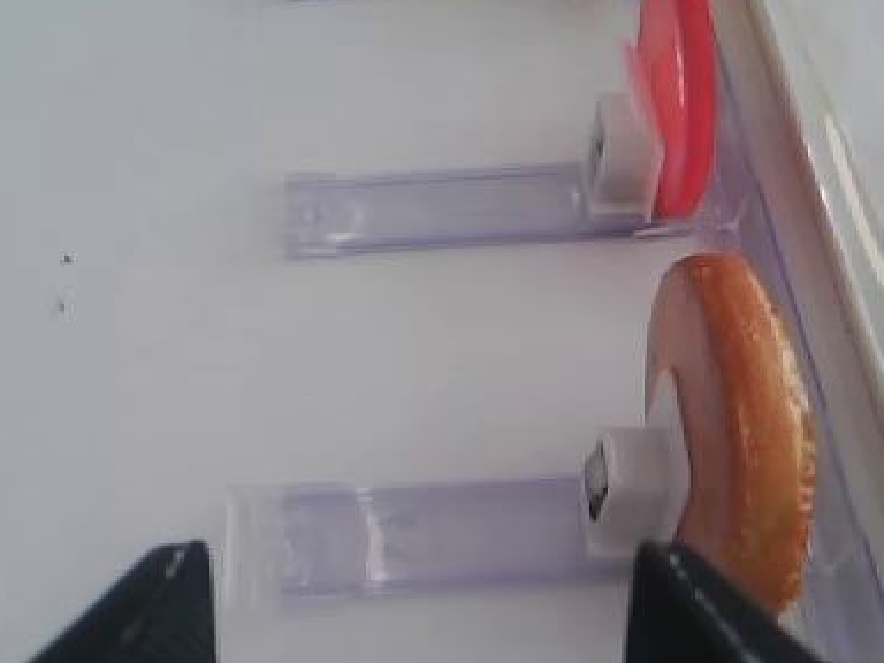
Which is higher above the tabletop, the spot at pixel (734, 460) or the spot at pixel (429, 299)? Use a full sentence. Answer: Of the spot at pixel (734, 460) and the spot at pixel (429, 299), the spot at pixel (734, 460) is higher.
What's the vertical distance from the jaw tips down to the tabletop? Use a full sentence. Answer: The fingertips are 19.7 centimetres off the tabletop.
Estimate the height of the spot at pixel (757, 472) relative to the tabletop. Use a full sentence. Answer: Measured up from the tabletop, the spot at pixel (757, 472) is at 8.9 centimetres.
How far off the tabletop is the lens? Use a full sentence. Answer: The camera is 31.3 centimetres above the tabletop.
